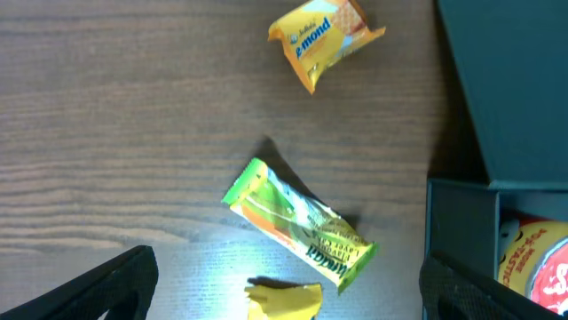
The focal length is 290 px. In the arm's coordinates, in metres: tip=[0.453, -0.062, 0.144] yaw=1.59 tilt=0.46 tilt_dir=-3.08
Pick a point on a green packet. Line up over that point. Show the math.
Green packet: pixel (296, 220)
Going straight down, the gripper lands at: (288, 205)
Error right in the picture ≈ 0.007 m
Error up in the picture ≈ -0.012 m
Picture right, in the arm's axes = (cos(yaw), sin(yaw)) = (cos(1.59), sin(1.59)) = (-0.019, 1.000)
Picture up, in the arm's axes = (-sin(yaw), cos(yaw)) = (-1.000, -0.019)
Move = error right · picture right + error up · picture up = 0.007 · (-0.019, 1.000) + (-0.012) · (-1.000, -0.019) = (0.012, 0.007) m
Goal = tip + move = (0.453, -0.062) + (0.012, 0.007) = (0.465, -0.055) m
Distance to move = √(0.012² + 0.007²) = 0.014 m
Already lined up (within 0.02 m)? 0.014 < 0.02, so yes
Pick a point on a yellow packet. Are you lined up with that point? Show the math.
Yellow packet: pixel (293, 303)
Going straight down, the gripper lands at: (288, 205)
Error right in the picture ≈ 0.004 m
Error up in the picture ≈ -0.081 m
Picture right, in the arm's axes = (cos(yaw), sin(yaw)) = (cos(1.59), sin(1.59)) = (-0.019, 1.000)
Picture up, in the arm's axes = (-sin(yaw), cos(yaw)) = (-1.000, -0.019)
Move = error right · picture right + error up · picture up = 0.004 · (-0.019, 1.000) + (-0.081) · (-1.000, -0.019) = (0.081, 0.006) m
Goal = tip + move = (0.453, -0.062) + (0.081, 0.006) = (0.534, -0.056) m
Distance to move = √(0.081² + 0.006²) = 0.081 m
Lined up (within 0.02 m)? 0.081 ≥ 0.02, so no
